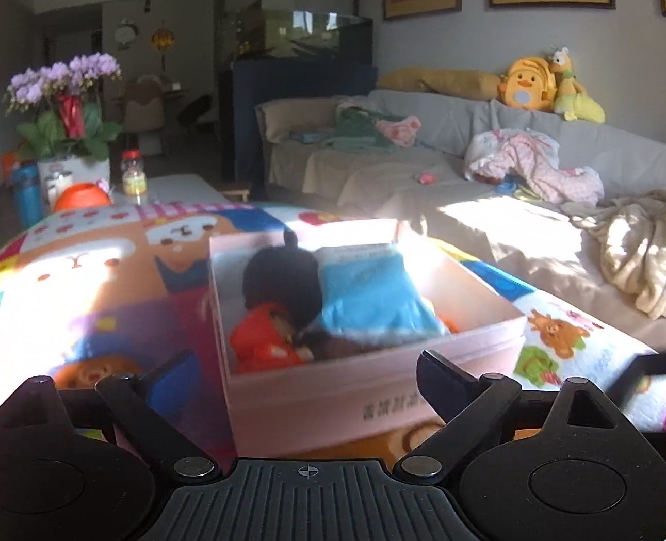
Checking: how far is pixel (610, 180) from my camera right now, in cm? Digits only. 103.2
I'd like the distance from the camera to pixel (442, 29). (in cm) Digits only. 181.0
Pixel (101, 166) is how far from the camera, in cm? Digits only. 102.2
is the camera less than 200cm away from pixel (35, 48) no
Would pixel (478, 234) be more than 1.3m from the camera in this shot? no
